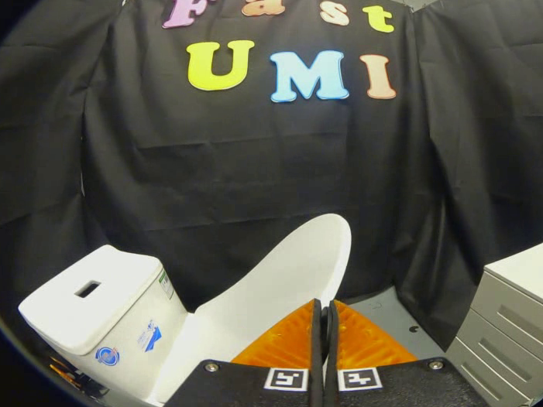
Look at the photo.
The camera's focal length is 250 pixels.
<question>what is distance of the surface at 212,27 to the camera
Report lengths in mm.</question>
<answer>917 mm</answer>
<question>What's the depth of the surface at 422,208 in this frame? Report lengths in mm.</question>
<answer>1036 mm</answer>
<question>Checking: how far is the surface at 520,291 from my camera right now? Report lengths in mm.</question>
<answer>234 mm</answer>
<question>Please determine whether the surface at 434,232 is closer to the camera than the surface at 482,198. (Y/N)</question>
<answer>N</answer>
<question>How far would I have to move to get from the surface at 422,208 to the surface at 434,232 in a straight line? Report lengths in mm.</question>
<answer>145 mm</answer>
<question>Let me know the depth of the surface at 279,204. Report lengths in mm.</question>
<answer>1004 mm</answer>
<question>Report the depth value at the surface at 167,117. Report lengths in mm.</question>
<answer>935 mm</answer>
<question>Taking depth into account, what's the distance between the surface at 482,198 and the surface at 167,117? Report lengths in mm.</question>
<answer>1361 mm</answer>
